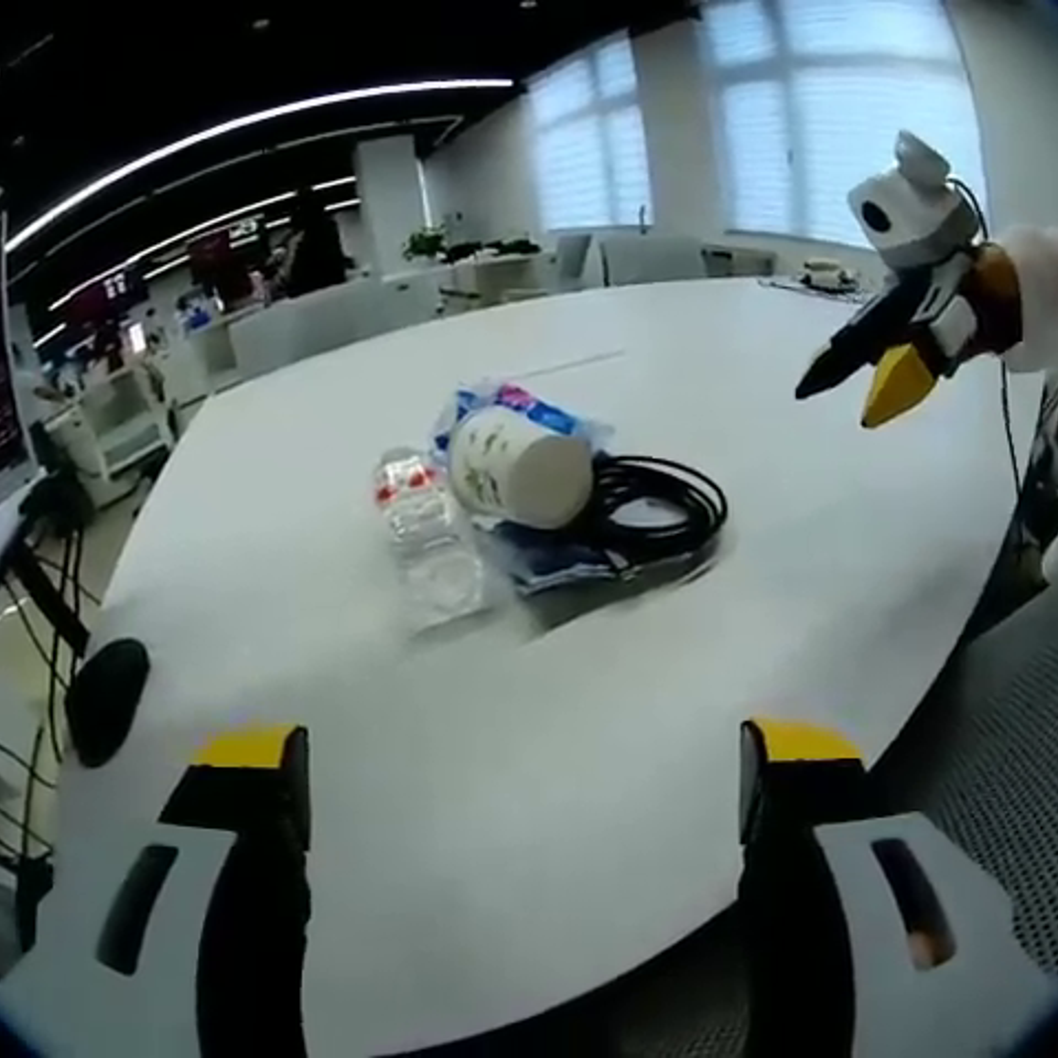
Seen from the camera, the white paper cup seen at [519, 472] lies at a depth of 244 mm.
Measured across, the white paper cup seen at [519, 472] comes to 55 mm.
